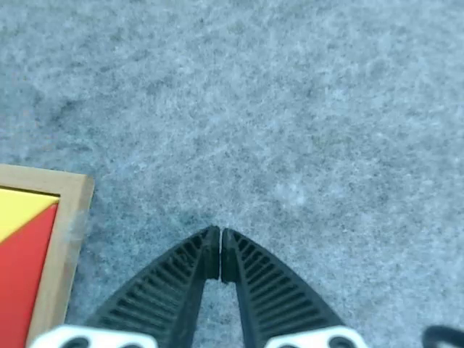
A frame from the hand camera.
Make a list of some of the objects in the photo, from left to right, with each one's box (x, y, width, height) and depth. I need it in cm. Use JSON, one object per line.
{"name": "red triangle block", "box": [0, 204, 57, 144], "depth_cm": 13.9}
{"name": "yellow triangle block", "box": [0, 188, 59, 55], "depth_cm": 14.3}
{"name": "wooden puzzle tray", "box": [0, 165, 94, 183], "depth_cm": 14.2}

